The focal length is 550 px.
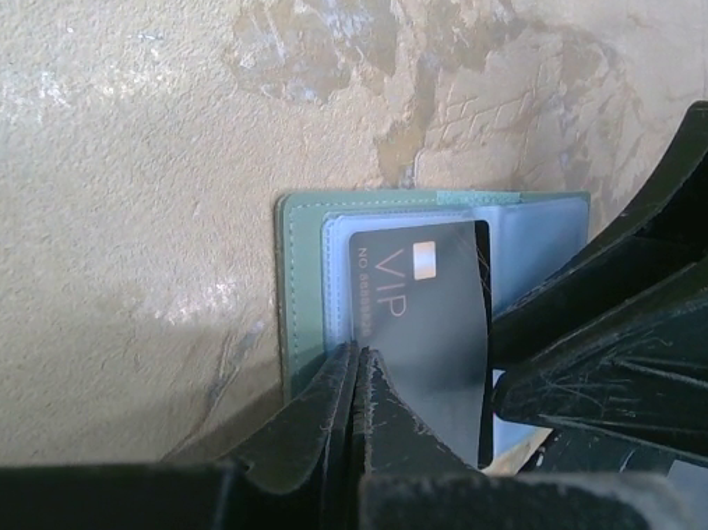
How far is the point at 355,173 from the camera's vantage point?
15.4 cm

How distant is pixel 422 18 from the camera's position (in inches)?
6.58

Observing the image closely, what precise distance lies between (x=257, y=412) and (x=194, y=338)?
1.06 inches

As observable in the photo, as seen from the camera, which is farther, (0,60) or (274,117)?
(274,117)

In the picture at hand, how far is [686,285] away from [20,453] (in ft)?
0.53

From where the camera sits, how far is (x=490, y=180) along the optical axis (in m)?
0.20

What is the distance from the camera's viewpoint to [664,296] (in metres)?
0.14

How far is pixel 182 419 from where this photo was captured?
0.12 m

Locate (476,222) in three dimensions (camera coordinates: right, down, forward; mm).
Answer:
(41, -14, 179)

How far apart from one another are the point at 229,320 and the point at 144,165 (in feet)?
0.13

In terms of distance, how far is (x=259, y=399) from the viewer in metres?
0.14

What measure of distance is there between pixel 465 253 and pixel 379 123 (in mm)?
50

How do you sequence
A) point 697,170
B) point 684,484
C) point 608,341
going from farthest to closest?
point 684,484 → point 697,170 → point 608,341

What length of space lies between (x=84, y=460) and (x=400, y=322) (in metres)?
0.09

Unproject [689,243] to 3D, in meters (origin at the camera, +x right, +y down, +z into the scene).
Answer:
(0.113, -0.007, 0.176)

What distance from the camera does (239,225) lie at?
0.13 meters

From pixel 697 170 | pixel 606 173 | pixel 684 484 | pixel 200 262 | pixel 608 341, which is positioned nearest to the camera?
pixel 200 262

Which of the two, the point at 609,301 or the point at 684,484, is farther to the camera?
the point at 684,484

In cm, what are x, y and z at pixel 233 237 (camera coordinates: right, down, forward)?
(-2.8, -0.6, 13.0)

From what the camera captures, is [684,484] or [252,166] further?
[684,484]

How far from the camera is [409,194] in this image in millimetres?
167

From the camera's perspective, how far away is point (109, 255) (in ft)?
0.37

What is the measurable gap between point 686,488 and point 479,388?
0.34 m
